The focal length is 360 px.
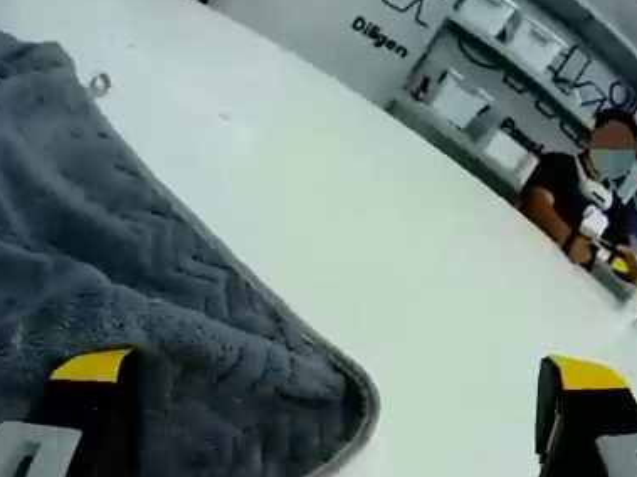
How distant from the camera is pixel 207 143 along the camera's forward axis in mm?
307

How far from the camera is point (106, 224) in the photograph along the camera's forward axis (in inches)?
6.65

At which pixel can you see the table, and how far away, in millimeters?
[414,283], 310 millimeters

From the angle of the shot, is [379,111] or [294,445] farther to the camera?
[379,111]

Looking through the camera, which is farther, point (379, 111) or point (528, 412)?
point (379, 111)

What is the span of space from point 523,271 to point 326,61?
234.8 centimetres

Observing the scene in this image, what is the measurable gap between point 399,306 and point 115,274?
0.203m

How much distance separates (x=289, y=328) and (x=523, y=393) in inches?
8.84

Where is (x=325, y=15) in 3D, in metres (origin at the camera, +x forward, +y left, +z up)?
(2.223, -0.036, 1.610)

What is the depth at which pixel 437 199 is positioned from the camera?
0.528 meters

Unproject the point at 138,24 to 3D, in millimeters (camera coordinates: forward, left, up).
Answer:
(469, 315, 354)

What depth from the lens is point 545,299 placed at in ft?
1.488

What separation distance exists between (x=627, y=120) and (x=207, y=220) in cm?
156.4

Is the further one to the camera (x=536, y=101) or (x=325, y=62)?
(x=325, y=62)

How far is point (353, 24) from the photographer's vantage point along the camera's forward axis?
87.23 inches

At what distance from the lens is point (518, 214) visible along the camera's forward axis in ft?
2.667

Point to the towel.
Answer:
(44, 266)

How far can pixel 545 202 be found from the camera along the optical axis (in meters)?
1.014

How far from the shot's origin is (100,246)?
0.161 meters
